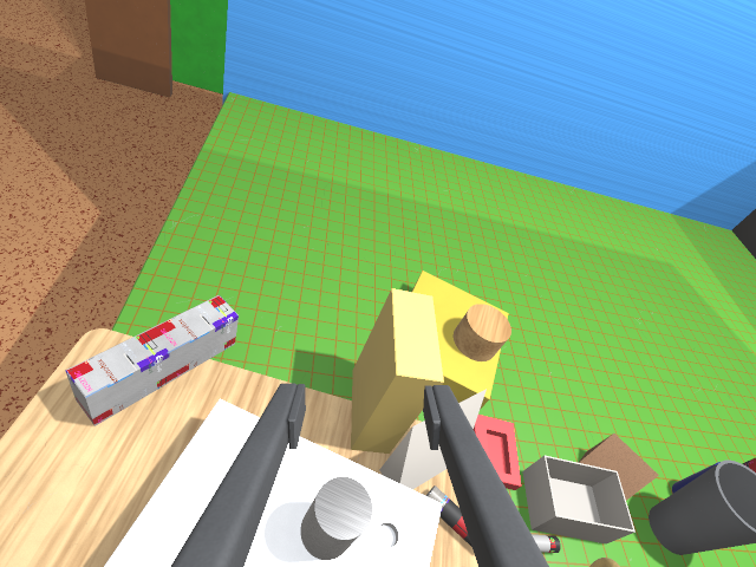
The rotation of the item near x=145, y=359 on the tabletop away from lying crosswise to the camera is 48°.
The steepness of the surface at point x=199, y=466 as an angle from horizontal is 0°.
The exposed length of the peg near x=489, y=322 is 0.04 metres.
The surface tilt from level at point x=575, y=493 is 0°.
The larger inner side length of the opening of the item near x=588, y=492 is 0.08 metres.
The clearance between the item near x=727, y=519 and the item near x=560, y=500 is 0.06 metres.
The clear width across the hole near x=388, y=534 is 0.02 metres.
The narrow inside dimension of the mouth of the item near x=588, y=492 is 0.05 metres.
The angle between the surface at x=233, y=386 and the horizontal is 0°.
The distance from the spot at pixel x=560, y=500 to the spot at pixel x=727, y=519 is 0.14 metres.
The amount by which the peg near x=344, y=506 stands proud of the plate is 0.06 metres.
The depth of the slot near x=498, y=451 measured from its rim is 0.01 metres.
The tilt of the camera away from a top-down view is 46°.
